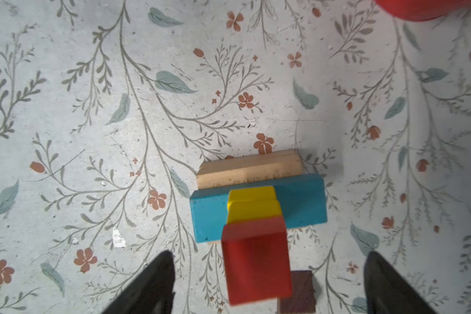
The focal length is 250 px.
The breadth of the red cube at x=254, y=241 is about 2.9 centimetres.
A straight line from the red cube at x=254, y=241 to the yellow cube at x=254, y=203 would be 3.1 centimetres long.
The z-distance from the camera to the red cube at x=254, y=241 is 11.4 centimetres.
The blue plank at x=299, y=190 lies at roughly 17.0 centimetres from the camera.
